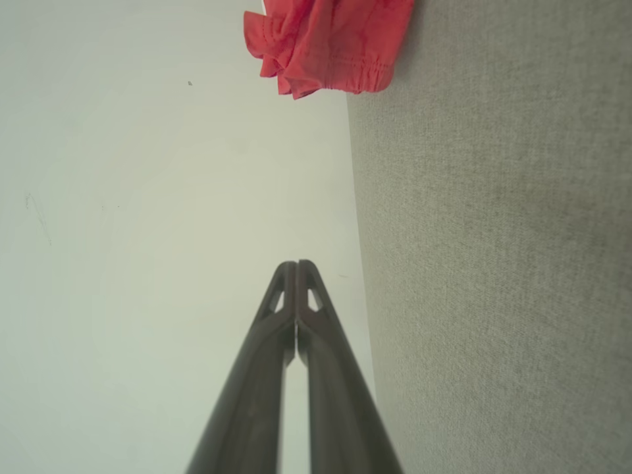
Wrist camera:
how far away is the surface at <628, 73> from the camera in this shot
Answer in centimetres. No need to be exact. Its depth is about 9 cm.
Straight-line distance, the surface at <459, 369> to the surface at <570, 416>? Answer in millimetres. Around 72 mm.
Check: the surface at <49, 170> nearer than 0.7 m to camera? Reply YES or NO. YES
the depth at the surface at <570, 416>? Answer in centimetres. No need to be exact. Somewhere near 11 cm.
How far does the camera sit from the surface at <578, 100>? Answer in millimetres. 101 mm or so.
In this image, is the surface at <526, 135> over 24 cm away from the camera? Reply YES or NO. NO
